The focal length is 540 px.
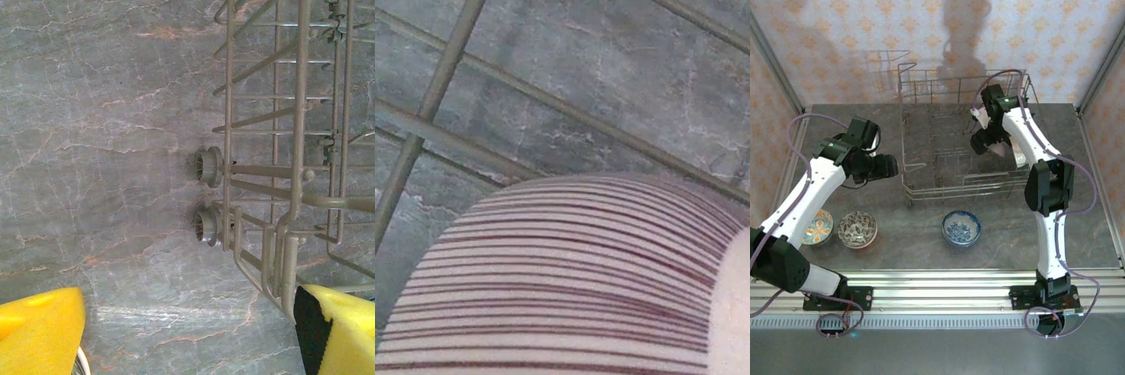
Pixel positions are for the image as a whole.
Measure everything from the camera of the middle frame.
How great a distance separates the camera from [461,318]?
3.02 inches

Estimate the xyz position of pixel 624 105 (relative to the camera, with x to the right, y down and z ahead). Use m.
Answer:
(0.022, -0.028, 0.190)

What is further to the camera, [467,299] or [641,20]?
[641,20]

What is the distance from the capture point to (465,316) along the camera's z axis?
7.7cm

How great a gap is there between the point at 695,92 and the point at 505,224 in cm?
12.0

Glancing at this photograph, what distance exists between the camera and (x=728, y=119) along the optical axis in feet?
0.621

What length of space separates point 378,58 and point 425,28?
0.018m

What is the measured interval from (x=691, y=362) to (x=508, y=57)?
0.141 m

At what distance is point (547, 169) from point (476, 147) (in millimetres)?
25

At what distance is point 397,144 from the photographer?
0.635ft

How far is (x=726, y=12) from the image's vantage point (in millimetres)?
186

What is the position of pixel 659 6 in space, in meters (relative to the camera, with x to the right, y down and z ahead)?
(0.033, -0.061, 0.186)

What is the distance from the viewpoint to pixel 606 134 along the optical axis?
0.627ft

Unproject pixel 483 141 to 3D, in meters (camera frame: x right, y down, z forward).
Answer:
(-0.026, -0.015, 0.192)

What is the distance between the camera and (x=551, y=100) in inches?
7.50

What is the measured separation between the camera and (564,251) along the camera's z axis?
8.2 centimetres

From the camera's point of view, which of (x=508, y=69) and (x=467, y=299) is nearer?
(x=467, y=299)

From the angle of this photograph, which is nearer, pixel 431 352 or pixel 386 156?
pixel 431 352

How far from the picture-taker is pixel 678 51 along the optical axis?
0.188 meters

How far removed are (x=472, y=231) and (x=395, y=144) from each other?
11.2cm
